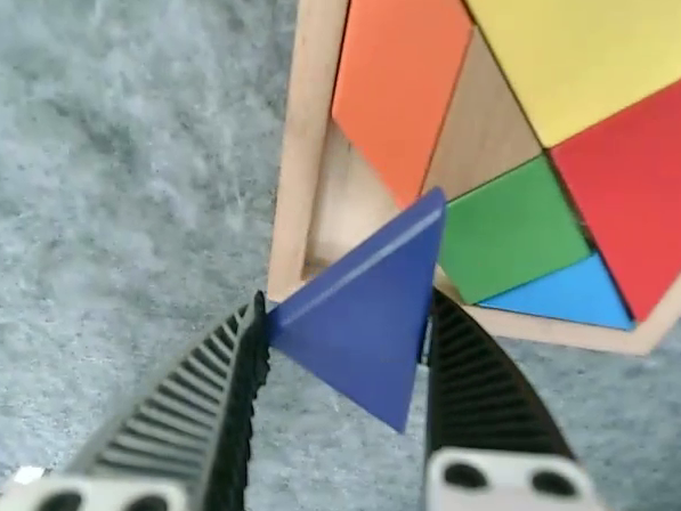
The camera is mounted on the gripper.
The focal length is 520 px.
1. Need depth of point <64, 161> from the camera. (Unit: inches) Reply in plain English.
Point <64, 161> appears at a camera distance of 6 inches.
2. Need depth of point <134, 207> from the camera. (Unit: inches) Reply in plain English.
Point <134, 207> appears at a camera distance of 6 inches.
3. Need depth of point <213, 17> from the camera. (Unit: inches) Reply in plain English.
Point <213, 17> appears at a camera distance of 4 inches.
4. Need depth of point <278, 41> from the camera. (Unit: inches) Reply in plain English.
Point <278, 41> appears at a camera distance of 4 inches.
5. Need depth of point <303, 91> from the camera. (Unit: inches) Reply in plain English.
Point <303, 91> appears at a camera distance of 5 inches.
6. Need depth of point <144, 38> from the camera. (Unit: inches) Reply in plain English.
Point <144, 38> appears at a camera distance of 4 inches.
